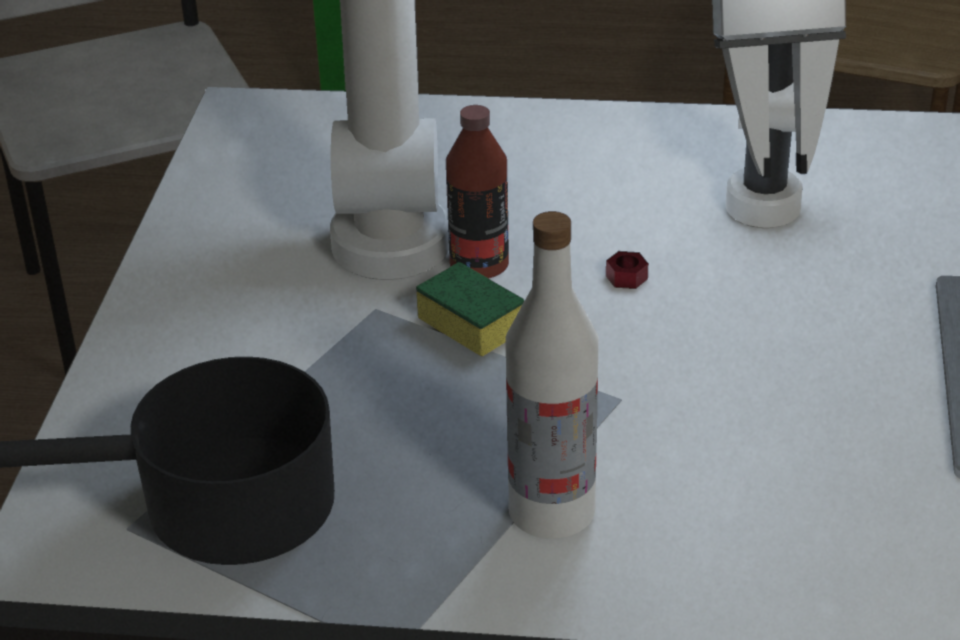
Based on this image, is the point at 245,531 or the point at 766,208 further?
the point at 766,208

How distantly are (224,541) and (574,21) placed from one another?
2.97 meters

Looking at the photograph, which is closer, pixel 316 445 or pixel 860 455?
pixel 316 445

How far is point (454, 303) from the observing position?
171.2 cm

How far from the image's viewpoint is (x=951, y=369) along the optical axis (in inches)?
65.30

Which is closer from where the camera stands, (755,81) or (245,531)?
(755,81)

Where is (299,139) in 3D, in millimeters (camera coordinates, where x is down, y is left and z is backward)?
(-213, 213, -2055)

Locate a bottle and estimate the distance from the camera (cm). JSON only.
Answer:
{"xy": [552, 394], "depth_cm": 140.6}

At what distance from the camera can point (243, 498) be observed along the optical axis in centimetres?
143.9

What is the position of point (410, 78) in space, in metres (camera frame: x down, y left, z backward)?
(-0.241, 0.069, -1.740)

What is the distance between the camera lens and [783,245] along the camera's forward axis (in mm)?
1854

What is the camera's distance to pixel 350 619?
143.0 cm

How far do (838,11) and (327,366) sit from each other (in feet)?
2.07

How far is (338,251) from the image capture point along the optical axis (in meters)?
1.83

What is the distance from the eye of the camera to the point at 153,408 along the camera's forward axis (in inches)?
60.36

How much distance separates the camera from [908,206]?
190.8 centimetres

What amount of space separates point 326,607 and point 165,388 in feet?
0.83

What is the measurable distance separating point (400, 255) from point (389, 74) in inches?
7.56
